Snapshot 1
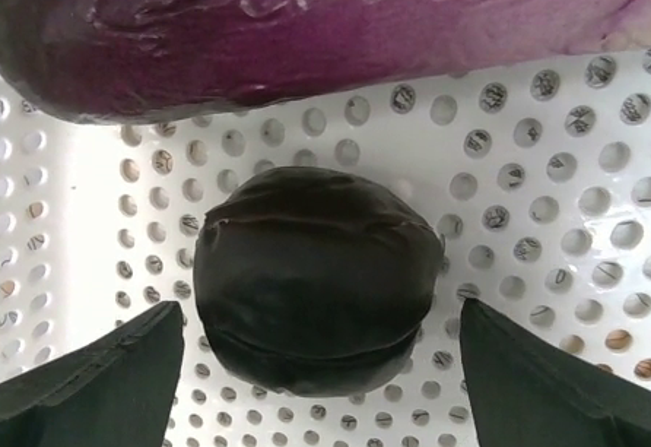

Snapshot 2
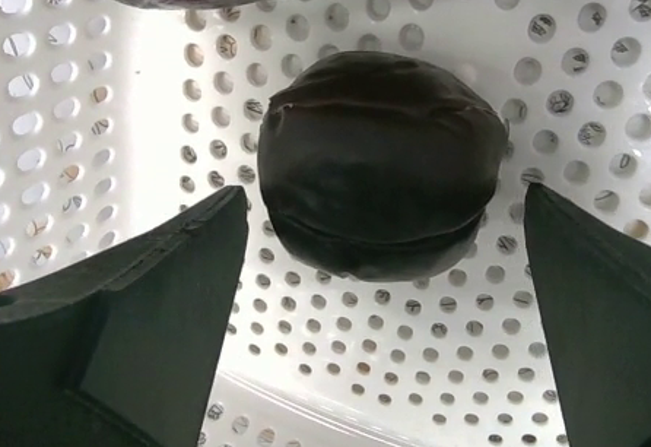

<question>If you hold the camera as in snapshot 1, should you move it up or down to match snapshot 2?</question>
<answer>down</answer>
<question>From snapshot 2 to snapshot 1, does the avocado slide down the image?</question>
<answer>yes</answer>
